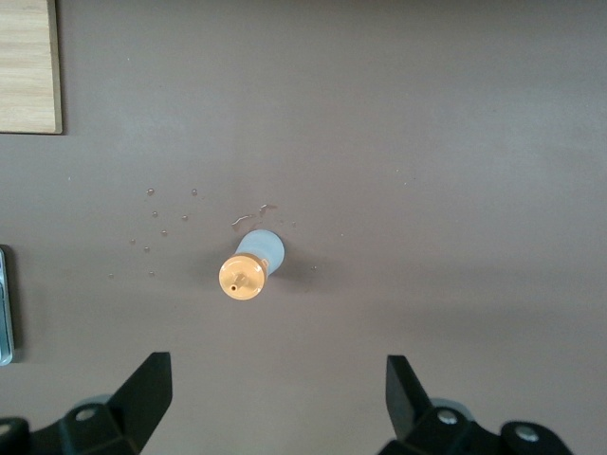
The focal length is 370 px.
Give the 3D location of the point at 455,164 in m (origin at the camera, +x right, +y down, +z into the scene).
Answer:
(0.227, -0.098, 0.555)

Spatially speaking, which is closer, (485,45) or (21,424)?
(21,424)

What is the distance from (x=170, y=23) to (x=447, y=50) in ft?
1.349

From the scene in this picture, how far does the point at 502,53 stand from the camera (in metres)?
0.531

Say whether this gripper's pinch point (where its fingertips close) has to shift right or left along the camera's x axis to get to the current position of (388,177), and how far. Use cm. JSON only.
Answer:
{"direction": "right", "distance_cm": 13.7}

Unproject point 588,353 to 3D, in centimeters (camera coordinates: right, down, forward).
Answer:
(45.7, 20.1, 58.8)

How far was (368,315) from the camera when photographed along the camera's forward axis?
0.591 meters

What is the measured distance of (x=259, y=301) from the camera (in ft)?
1.950

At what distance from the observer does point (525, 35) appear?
0.527 meters

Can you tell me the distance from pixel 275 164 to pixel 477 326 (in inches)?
16.27

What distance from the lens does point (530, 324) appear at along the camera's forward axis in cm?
58.5

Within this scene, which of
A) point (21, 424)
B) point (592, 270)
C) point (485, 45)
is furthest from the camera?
point (592, 270)

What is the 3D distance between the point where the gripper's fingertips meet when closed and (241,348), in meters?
0.473

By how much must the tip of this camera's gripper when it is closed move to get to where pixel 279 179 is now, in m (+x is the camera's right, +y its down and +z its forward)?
(-0.030, -0.136, 0.403)

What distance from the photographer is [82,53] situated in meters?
0.550

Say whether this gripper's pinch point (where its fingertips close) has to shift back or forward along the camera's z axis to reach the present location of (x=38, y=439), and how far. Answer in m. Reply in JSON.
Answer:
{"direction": "back", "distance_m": 0.063}

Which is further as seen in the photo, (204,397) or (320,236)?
(204,397)

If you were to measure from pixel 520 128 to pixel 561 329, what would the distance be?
1.075ft

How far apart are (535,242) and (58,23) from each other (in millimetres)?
800

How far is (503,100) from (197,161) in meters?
0.469

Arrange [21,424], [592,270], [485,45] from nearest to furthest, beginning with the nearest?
[21,424]
[485,45]
[592,270]

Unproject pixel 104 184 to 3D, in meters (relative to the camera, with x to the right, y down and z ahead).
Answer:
(-0.318, -0.071, 0.577)

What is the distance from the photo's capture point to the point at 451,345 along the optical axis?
1.948ft

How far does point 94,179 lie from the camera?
57.6cm

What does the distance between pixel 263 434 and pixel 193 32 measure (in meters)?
0.658

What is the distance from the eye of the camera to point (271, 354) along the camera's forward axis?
606mm

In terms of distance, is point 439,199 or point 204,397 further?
point 204,397
